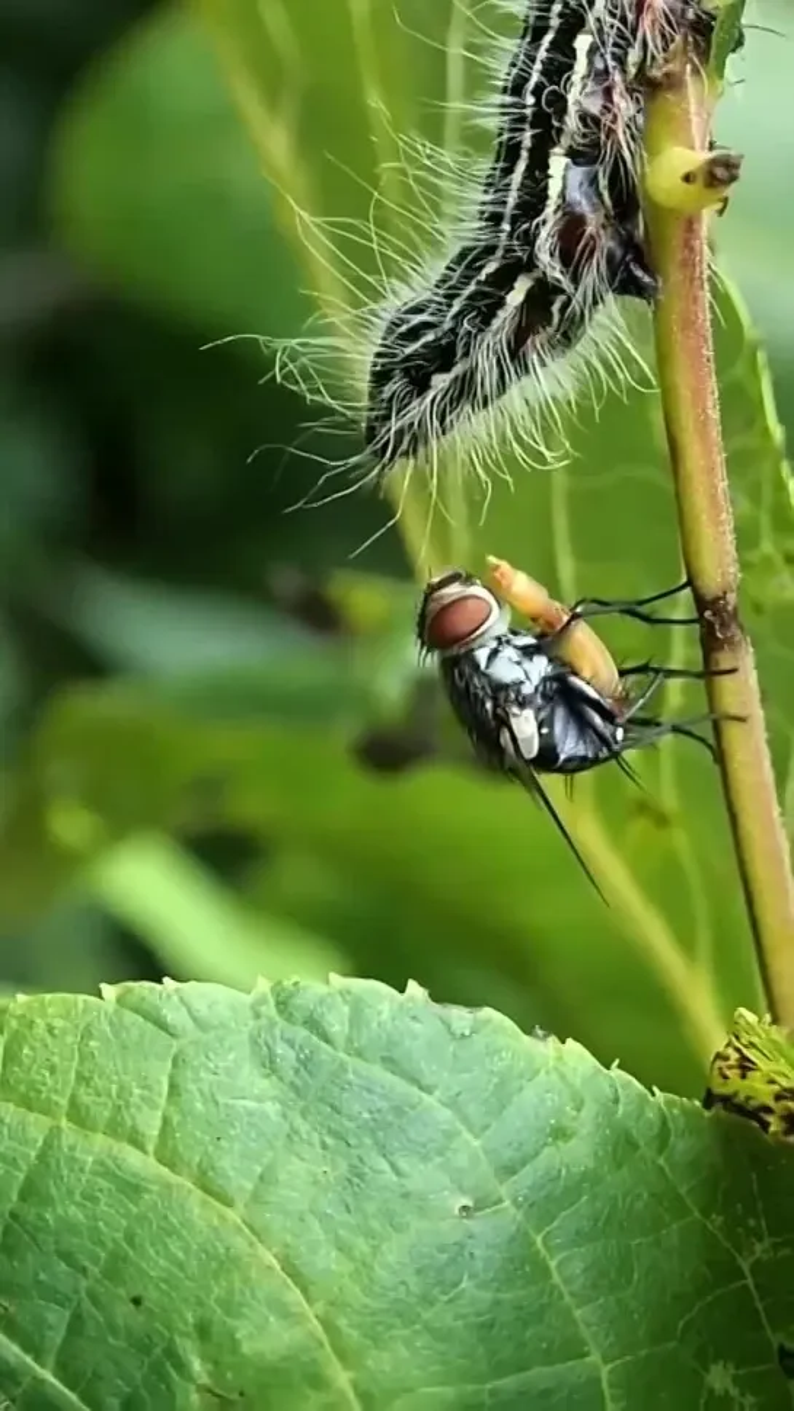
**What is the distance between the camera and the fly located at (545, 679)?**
9.6 cm

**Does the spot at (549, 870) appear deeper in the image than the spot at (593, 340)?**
Yes

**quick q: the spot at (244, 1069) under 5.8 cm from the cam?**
No

